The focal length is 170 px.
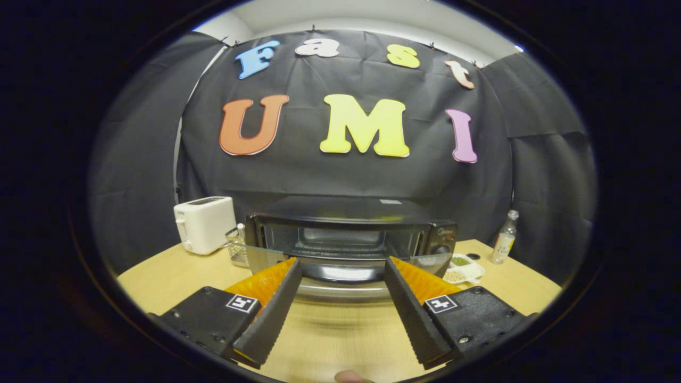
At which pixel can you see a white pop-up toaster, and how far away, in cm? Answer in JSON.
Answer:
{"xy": [205, 223], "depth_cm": 36.1}

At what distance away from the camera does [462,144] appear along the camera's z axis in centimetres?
61.3

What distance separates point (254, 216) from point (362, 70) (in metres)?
0.822

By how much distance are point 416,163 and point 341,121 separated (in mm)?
342

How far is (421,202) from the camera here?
63.7 cm

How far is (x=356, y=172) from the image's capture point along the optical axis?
613 mm

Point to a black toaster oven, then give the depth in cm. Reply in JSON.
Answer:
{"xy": [426, 234], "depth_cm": 23.7}

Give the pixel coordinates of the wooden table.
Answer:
(159, 282)

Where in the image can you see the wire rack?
(340,246)

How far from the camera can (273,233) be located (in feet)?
0.921

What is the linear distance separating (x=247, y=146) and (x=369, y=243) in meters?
0.595

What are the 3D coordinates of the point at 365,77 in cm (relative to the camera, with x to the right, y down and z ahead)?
(9.4, -62.2, 59.3)

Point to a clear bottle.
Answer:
(505, 238)

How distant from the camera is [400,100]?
0.614 meters

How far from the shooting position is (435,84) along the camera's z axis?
603 mm

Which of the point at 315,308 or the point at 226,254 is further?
the point at 226,254

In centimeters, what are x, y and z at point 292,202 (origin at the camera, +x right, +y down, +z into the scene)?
(-10.9, 0.9, 35.4)

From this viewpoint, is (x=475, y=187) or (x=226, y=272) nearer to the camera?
(x=226, y=272)

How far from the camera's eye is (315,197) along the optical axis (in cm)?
42.7

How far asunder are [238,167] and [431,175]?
76.1cm

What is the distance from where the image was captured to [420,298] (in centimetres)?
7.9

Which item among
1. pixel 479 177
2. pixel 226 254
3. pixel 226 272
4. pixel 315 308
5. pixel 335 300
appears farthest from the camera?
pixel 479 177

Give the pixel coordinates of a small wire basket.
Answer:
(236,250)
